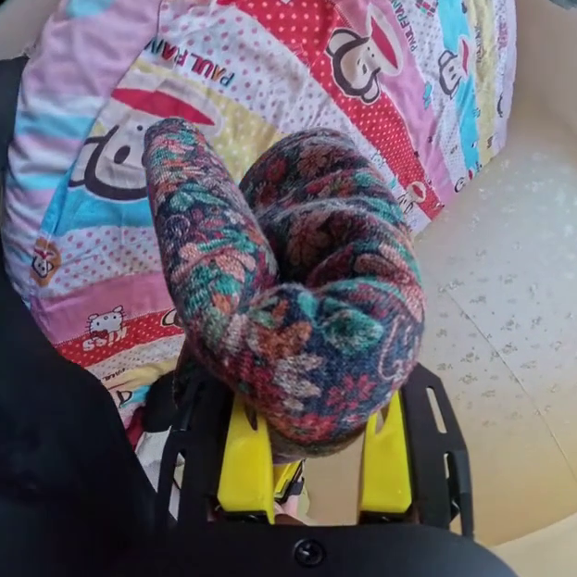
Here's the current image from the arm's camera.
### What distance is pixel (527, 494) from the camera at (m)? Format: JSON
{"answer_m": 0.859}

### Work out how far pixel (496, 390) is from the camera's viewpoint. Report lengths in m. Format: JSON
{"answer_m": 1.098}

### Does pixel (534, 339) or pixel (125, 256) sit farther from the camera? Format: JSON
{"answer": "pixel (534, 339)"}

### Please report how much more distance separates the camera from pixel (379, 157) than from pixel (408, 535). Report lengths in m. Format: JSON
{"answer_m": 0.608}

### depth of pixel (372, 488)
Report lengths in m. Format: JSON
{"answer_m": 0.053}

